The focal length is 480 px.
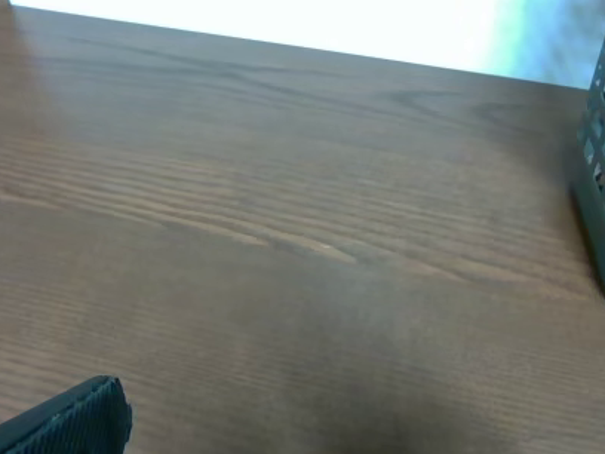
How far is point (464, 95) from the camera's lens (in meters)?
0.52

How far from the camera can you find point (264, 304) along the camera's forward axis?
296 millimetres

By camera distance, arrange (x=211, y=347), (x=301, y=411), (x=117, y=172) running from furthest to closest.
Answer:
(x=117, y=172) > (x=211, y=347) > (x=301, y=411)

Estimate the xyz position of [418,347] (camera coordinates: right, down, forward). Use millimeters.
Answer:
(68, 70, 272)

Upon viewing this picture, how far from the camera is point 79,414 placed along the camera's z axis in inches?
3.46

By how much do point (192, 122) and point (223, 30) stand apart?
8.75 inches

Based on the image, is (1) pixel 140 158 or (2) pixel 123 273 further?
(1) pixel 140 158

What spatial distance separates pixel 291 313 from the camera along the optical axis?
0.29 metres

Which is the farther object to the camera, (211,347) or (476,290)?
(476,290)

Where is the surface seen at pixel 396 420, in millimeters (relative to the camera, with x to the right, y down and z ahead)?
(48, 98, 239)

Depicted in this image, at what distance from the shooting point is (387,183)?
391 millimetres

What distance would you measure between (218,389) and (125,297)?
89mm

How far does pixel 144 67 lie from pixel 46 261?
29.2 centimetres

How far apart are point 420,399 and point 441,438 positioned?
0.02 metres

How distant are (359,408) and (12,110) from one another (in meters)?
0.42

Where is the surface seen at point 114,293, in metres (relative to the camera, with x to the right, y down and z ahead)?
(-0.112, 0.040, 0.304)

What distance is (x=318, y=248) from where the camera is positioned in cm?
33.4

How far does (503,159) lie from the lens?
1.379 ft

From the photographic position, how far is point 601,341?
273 millimetres

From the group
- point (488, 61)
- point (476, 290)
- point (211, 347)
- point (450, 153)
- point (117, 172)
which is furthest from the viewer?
point (488, 61)

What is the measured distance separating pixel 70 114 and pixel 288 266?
10.92 inches

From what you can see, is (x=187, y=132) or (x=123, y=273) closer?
(x=123, y=273)

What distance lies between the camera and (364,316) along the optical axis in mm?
289
